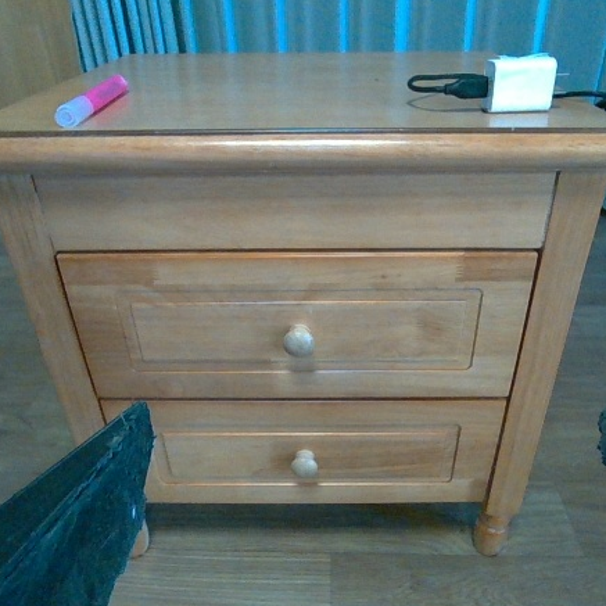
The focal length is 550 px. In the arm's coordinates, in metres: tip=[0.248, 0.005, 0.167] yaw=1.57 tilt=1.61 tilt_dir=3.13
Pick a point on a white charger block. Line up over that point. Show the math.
White charger block: pixel (520, 81)
Spot straight below the gripper: below the picture
Offset right in the picture ≈ 0.140 m
Offset up in the picture ≈ 0.356 m
Picture right, in the arm's axes = (cos(yaw), sin(yaw)) = (cos(1.57), sin(1.57)) = (0.001, 1.000)
Picture up, in the arm's axes = (-sin(yaw), cos(yaw)) = (-1.000, 0.001)
Move = offset right × picture right + offset up × picture up = 0.140 × (0.001, 1.000) + 0.356 × (-1.000, 0.001) = (-0.356, 0.140) m
Goal = tip + move = (0.248, 0.005) + (-0.356, 0.140) = (-0.108, 0.145) m
Length of the move = √((-0.356)² + 0.140²) = 0.383 m
Lined up already (within 0.02 m)? 0.383 ≥ 0.02, so no
